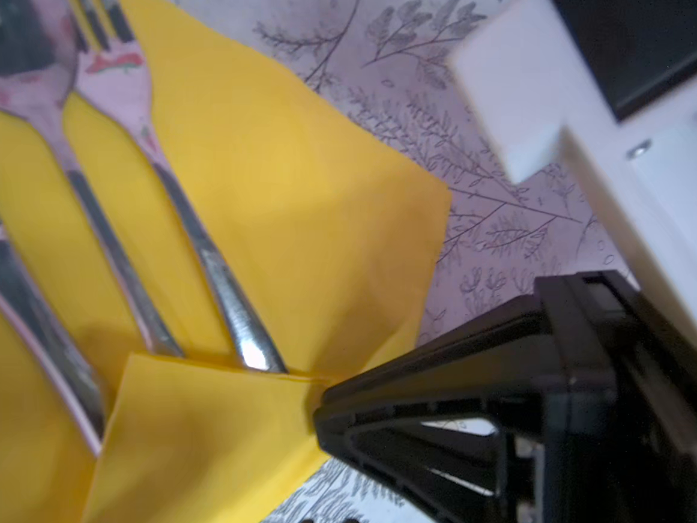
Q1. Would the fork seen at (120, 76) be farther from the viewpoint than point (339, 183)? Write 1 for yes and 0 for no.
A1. 0

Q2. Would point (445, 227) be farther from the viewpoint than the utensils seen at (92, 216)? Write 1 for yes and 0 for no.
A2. 1

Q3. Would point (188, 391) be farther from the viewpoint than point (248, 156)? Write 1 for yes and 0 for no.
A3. 0

